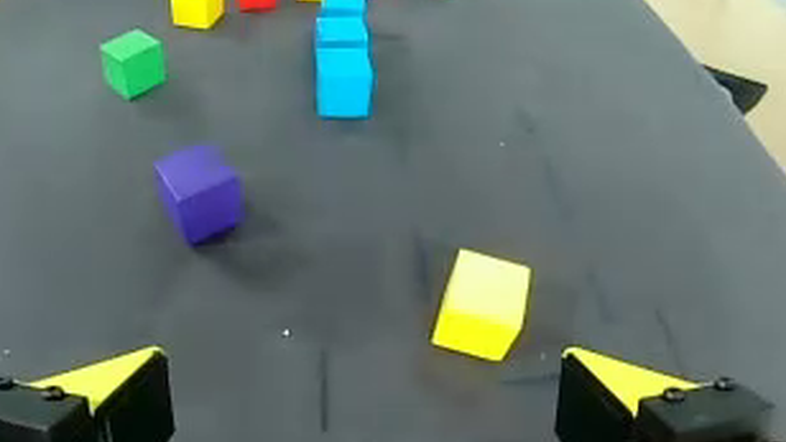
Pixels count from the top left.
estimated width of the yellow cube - 3.2 centimeters
